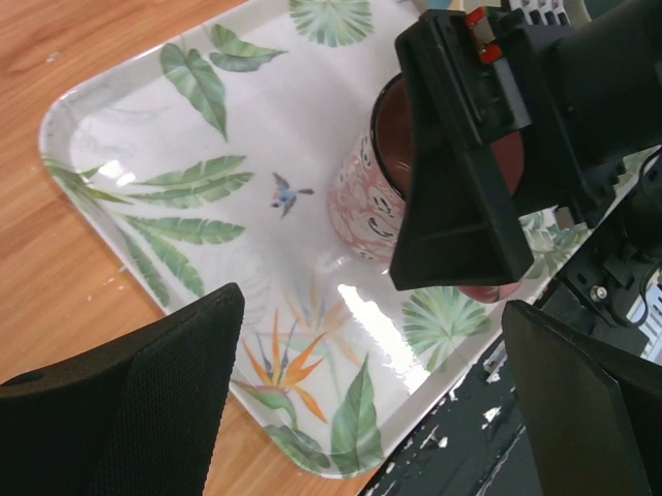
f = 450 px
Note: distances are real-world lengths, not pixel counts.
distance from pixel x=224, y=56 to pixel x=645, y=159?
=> My estimate is 15.2 inches.
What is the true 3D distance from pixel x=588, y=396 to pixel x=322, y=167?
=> Straight line: 10.6 inches.
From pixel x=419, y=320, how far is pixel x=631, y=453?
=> roughly 9.9 inches
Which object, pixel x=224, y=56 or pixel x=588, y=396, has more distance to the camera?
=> Pixel x=224, y=56 is further.
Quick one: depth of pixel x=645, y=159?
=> 15.6 inches or so.
